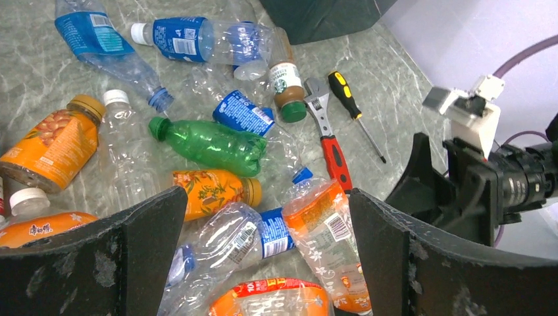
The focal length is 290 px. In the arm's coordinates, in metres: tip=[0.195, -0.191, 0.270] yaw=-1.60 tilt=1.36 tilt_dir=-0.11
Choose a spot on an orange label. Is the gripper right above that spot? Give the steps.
Orange label: at (54, 149)
Spot straight below the gripper: (208, 245)
Gap right in the picture ≈ -0.172 m
Gap up in the picture ≈ 0.087 m
Picture right, in the arm's axes = (cos(yaw), sin(yaw)) = (cos(-1.60), sin(-1.60)) = (-0.029, -1.000)
Picture up, in the arm's axes = (-sin(yaw), cos(yaw)) = (1.000, -0.029)
Move = gap right * picture right + gap up * picture up = -0.172 * (-0.029, -1.000) + 0.087 * (1.000, -0.029) = (0.092, 0.169) m
Target = tip + move = (0.195, -0.191) + (0.092, 0.169) = (0.287, -0.022) m
Length of the move = sqrt(0.092^2 + 0.169^2) = 0.192 m
Lined up (within 0.02 m)? 0.192 >= 0.02, so no
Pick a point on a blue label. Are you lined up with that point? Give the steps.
Blue label: at (237, 113)
Spot straight below the gripper: (208, 245)
Gap right in the picture ≈ 0.019 m
Gap up in the picture ≈ 0.183 m
Picture right, in the arm's axes = (cos(yaw), sin(yaw)) = (cos(-1.60), sin(-1.60)) = (-0.029, -1.000)
Picture up, in the arm's axes = (-sin(yaw), cos(yaw)) = (1.000, -0.029)
Move = gap right * picture right + gap up * picture up = 0.019 * (-0.029, -1.000) + 0.183 * (1.000, -0.029) = (0.182, -0.024) m
Target = tip + move = (0.195, -0.191) + (0.182, -0.024) = (0.377, -0.215) m
Length of the move = sqrt(0.182^2 + (-0.024)^2) = 0.184 m
Lined up (within 0.02 m)? 0.184 >= 0.02, so no
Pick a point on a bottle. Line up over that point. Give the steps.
Bottle: at (220, 147)
Spot straight below the gripper: (208, 245)
Gap right in the picture ≈ 0.000 m
Gap up in the picture ≈ 0.122 m
Picture right, in the arm's axes = (cos(yaw), sin(yaw)) = (cos(-1.60), sin(-1.60)) = (-0.029, -1.000)
Picture up, in the arm's axes = (-sin(yaw), cos(yaw)) = (1.000, -0.029)
Move = gap right * picture right + gap up * picture up = 0.000 * (-0.029, -1.000) + 0.122 * (1.000, -0.029) = (0.122, -0.004) m
Target = tip + move = (0.195, -0.191) + (0.122, -0.004) = (0.317, -0.195) m
Length of the move = sqrt(0.122^2 + (-0.004)^2) = 0.122 m
Lined up already (within 0.02 m)? 0.122 >= 0.02, so no
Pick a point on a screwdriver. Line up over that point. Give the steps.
Screwdriver: at (337, 82)
Spot straight below the gripper: (208, 245)
Gap right in the picture ≈ 0.209 m
Gap up in the picture ≈ 0.318 m
Picture right, in the arm's axes = (cos(yaw), sin(yaw)) = (cos(-1.60), sin(-1.60)) = (-0.029, -1.000)
Picture up, in the arm's axes = (-sin(yaw), cos(yaw)) = (1.000, -0.029)
Move = gap right * picture right + gap up * picture up = 0.209 * (-0.029, -1.000) + 0.318 * (1.000, -0.029) = (0.312, -0.218) m
Target = tip + move = (0.195, -0.191) + (0.312, -0.218) = (0.507, -0.409) m
Length of the move = sqrt(0.312^2 + (-0.218)^2) = 0.381 m
Lined up already (within 0.02 m)? 0.381 >= 0.02, so no
